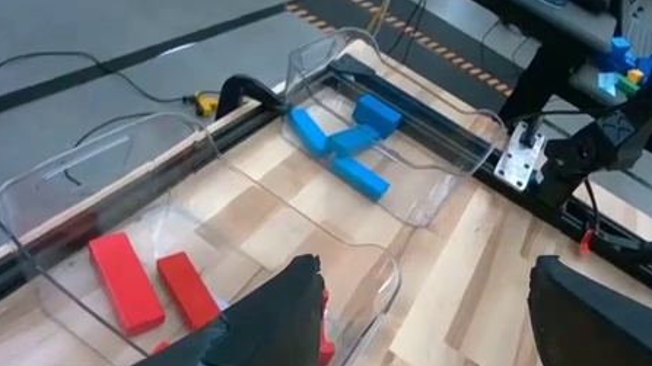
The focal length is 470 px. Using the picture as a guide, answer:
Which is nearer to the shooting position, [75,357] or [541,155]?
[75,357]

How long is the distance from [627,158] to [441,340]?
13.59 inches

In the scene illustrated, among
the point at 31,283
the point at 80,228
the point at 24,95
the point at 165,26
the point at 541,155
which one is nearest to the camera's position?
the point at 31,283

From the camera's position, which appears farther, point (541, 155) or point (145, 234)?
point (541, 155)

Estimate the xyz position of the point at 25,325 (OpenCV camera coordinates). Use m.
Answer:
(-0.222, 0.107, 0.377)

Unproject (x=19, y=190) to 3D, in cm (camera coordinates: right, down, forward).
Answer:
(-20.5, 0.5, 34.4)

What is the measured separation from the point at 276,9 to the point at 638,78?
2140 mm

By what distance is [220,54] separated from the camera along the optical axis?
224.1 cm

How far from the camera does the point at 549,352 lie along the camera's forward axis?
8.8cm

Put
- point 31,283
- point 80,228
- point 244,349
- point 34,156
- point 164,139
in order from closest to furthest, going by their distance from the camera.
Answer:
point 244,349 < point 31,283 < point 80,228 < point 164,139 < point 34,156

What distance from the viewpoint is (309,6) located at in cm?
283.6

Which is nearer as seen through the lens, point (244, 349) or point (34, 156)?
point (244, 349)

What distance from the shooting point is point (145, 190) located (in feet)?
1.582

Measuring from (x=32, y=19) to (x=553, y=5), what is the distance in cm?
200.3

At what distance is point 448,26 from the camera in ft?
10.120

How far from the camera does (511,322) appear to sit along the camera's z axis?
1.634 ft

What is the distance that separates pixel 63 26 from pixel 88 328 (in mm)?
2029

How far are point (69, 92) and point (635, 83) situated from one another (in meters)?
1.789

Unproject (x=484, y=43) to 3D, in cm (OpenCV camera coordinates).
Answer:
(107.5, -94.5, 309.4)

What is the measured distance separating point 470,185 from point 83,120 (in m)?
1.497

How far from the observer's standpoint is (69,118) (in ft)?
5.612

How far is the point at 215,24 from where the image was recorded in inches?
94.79

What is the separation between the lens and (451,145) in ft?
2.253
